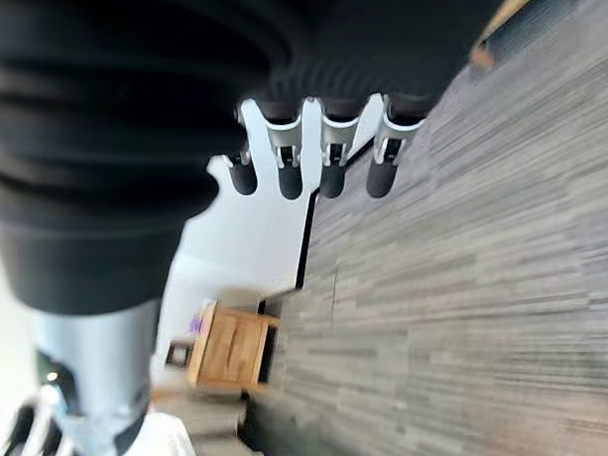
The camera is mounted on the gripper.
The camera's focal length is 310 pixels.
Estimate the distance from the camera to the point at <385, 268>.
Approximately 110.5 centimeters
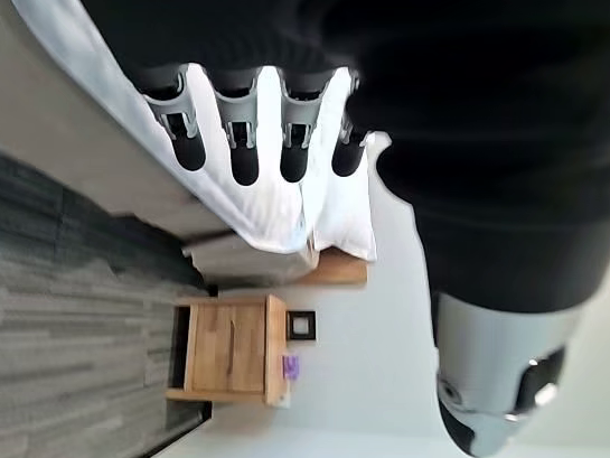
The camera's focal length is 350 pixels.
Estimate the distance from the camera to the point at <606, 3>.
Approximately 5.0 centimeters
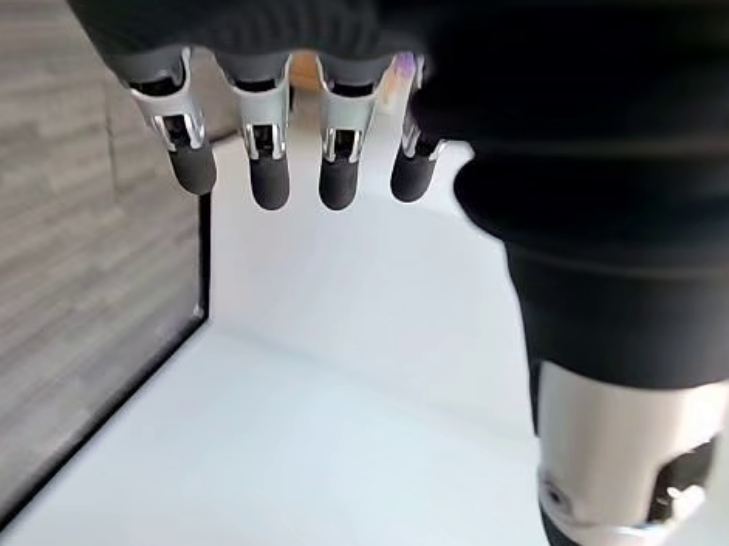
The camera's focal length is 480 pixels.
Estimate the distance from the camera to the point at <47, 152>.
Approximately 84.2 centimeters
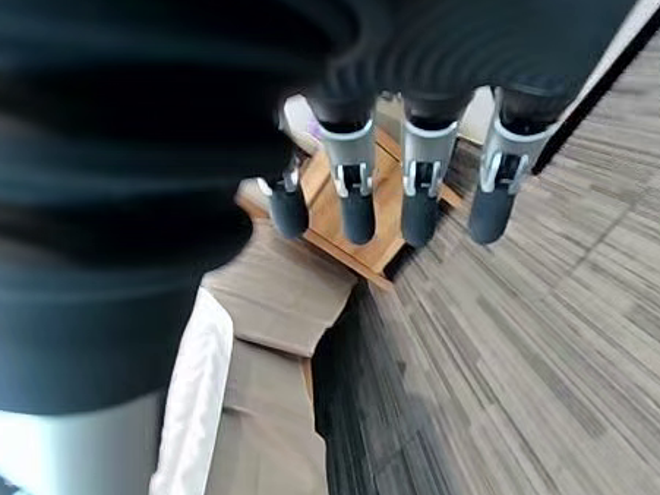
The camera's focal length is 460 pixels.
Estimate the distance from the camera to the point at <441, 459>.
Approximately 89.6 centimeters
